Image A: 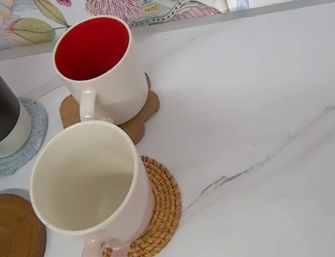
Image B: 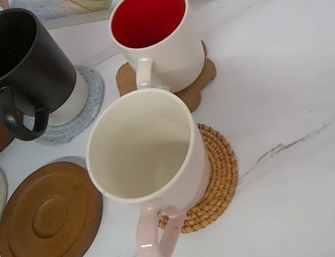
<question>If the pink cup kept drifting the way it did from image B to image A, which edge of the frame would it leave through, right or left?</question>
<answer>Left</answer>
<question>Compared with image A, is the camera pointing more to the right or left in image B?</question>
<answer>Left</answer>
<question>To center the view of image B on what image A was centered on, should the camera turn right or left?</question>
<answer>Right</answer>
